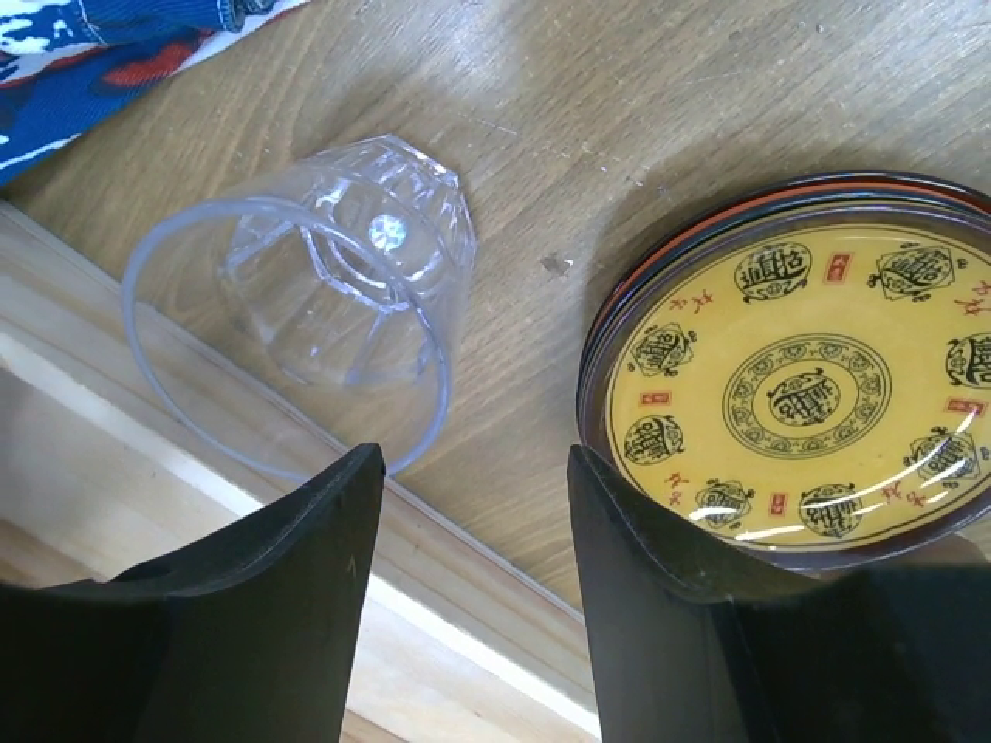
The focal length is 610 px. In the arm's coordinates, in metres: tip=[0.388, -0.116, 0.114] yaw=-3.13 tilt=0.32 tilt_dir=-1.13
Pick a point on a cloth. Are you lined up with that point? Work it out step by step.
Cloth: at (56, 68)
Spot straight below the gripper: (518, 288)
Error right in the image: about -0.146 m
Error up in the image: about 0.077 m
Image right, in the arm's axes = (cos(yaw), sin(yaw)) = (cos(-3.13), sin(-3.13)) = (-1.000, -0.012)
Image up, in the arm's axes = (-sin(yaw), cos(yaw)) = (0.012, -1.000)
Move = error right * image right + error up * image up = -0.146 * (-1.000, -0.012) + 0.077 * (0.012, -1.000) = (0.147, -0.075) m
New position = tip + move = (0.388, -0.116) + (0.147, -0.075) = (0.535, -0.191) m
Length of the move = sqrt(0.147^2 + (-0.075)^2) = 0.165 m
Lined up (within 0.02 m)? 0.165 >= 0.02, so no
